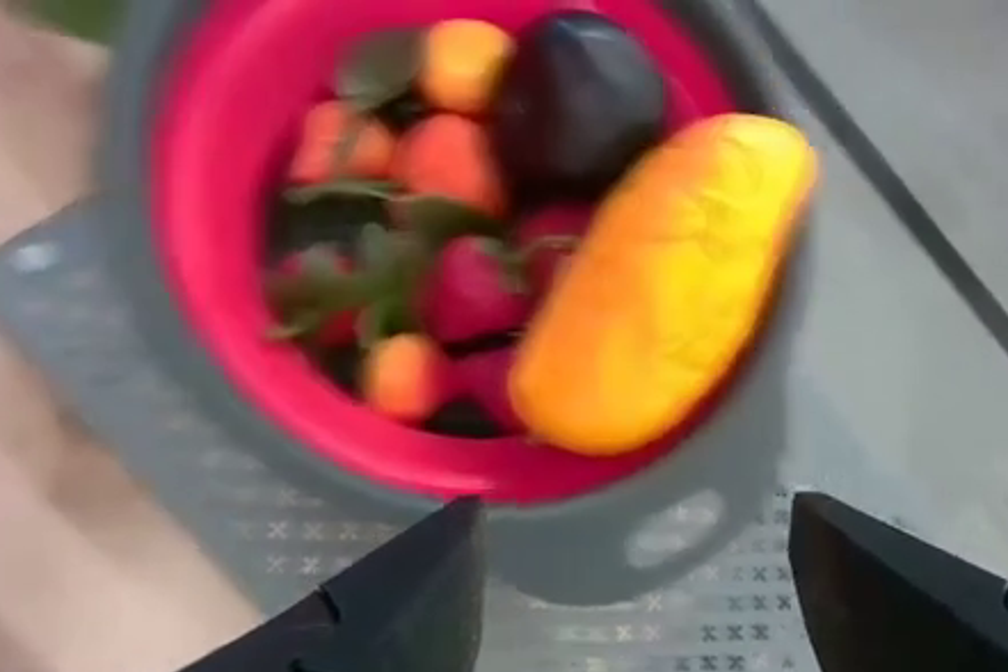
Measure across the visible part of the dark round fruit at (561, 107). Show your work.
Physical size ≈ 5.2 cm
Opposite edges: (499, 107), (668, 107)
Size in the image = 668 - 499 = 169 px
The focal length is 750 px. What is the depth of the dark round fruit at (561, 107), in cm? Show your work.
Depth = focal length × physical size / size in the image = 750 × 5.2 / 169 = 23.1 cm
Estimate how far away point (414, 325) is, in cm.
24.6
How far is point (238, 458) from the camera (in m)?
0.250
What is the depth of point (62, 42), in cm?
38.2
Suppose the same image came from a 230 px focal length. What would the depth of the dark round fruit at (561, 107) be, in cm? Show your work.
Depth = focal length × physical size / size in the image = 230 × 5.2 / 169 = 7.1 cm
